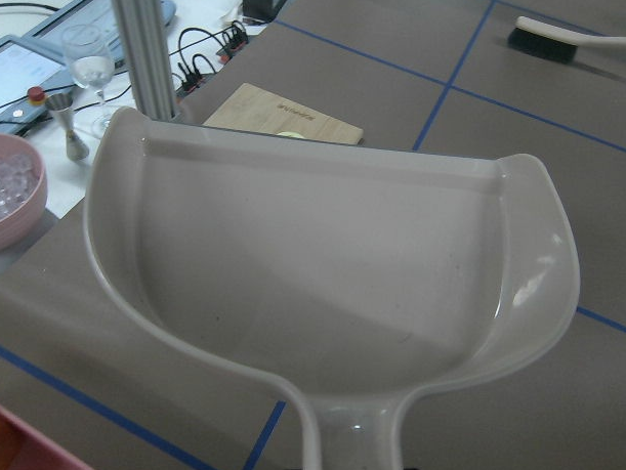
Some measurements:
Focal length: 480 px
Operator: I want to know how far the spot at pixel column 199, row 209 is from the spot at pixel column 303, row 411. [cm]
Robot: 14.8 cm
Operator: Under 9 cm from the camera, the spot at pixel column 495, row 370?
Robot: no
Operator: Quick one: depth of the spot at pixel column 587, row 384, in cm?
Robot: 59.9 cm
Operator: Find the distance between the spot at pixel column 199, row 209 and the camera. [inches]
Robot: 10.0 in
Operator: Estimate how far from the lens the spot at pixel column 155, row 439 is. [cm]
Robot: 51.7 cm
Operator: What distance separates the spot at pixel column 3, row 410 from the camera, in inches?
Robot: 17.3 in
